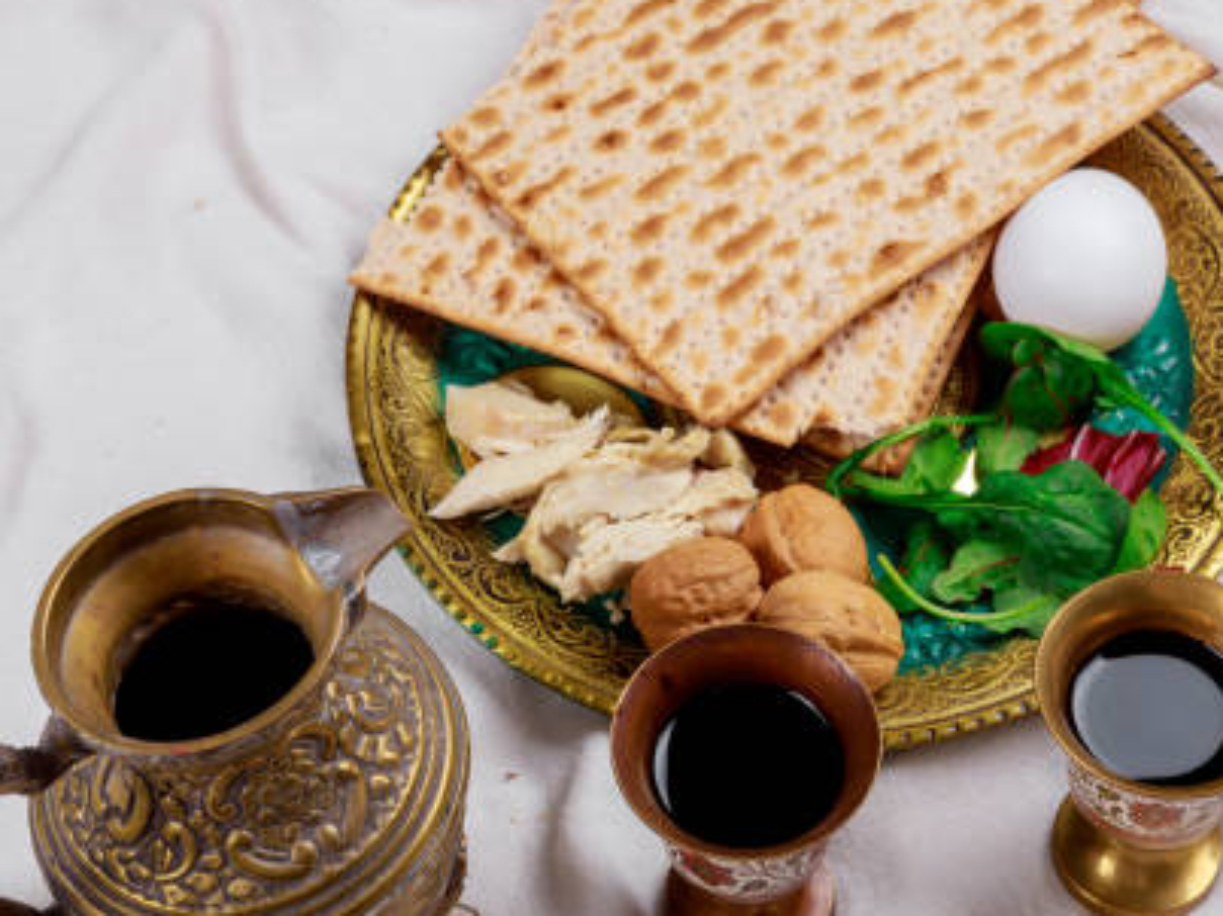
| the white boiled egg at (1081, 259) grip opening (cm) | 5.0 |
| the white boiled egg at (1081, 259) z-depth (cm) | 81.7 |
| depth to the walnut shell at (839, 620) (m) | 0.754 |
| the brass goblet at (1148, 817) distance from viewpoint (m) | 0.710 |
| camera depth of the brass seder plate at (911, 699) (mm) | 769 |
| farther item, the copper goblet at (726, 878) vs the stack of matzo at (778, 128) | stack of matzo |
